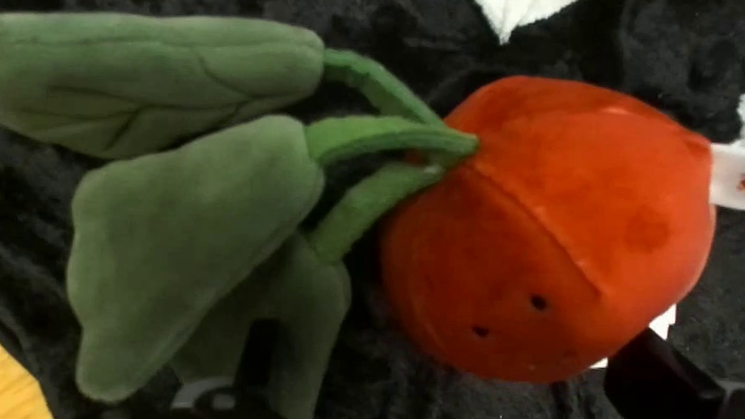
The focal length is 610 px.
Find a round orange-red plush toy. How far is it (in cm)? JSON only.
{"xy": [554, 229], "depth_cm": 13.0}
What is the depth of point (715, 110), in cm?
18.7
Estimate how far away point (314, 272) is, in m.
0.15
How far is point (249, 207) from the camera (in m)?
0.13
